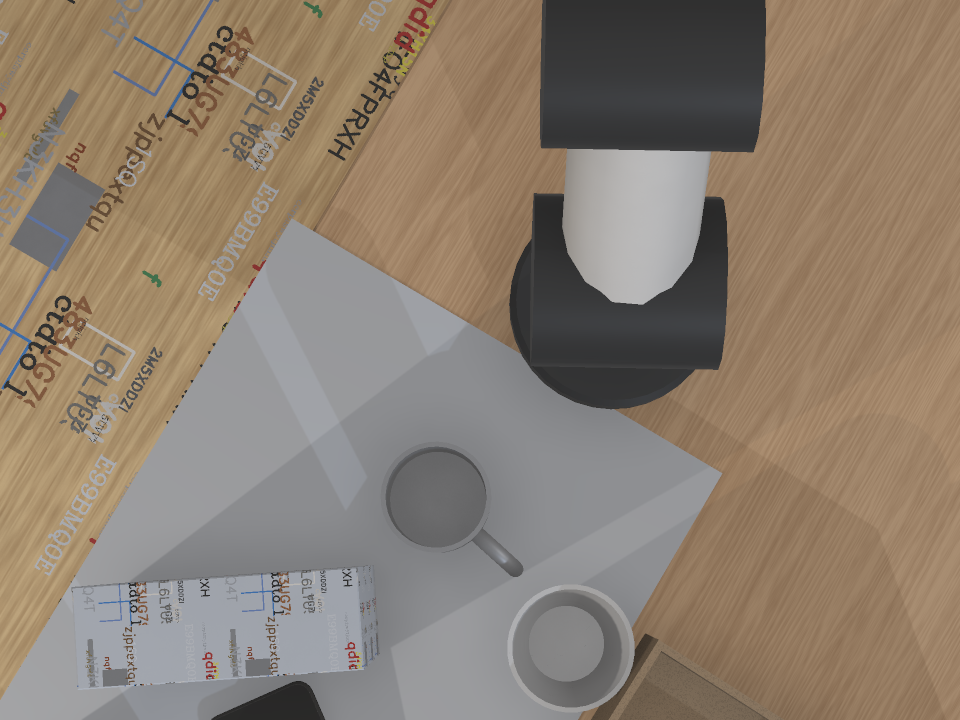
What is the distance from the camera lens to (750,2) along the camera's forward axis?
1234mm

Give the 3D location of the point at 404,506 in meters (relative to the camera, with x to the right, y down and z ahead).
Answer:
(-0.048, 0.093, 1.583)

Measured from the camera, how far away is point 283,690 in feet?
5.152

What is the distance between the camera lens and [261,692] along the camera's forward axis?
157.8 cm

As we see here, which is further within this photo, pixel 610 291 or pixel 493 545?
pixel 493 545

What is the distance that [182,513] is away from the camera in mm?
1587

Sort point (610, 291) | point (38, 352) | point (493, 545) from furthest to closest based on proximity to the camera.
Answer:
point (38, 352), point (493, 545), point (610, 291)

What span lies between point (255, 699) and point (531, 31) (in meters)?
0.462

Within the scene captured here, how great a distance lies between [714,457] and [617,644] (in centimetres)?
14.2

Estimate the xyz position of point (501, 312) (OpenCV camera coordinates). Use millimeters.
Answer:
(14, -30, 1598)

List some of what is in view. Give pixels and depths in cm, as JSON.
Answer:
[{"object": "cup", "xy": [570, 648], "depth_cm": 157.7}]

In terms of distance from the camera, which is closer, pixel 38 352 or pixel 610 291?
pixel 610 291

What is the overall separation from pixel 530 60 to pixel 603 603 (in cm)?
35.7

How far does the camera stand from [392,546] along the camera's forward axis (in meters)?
1.586

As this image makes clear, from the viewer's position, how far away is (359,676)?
1.579 metres

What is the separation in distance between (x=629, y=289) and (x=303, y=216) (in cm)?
105.9

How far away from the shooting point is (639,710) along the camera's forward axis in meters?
1.575

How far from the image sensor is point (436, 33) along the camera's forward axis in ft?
5.289
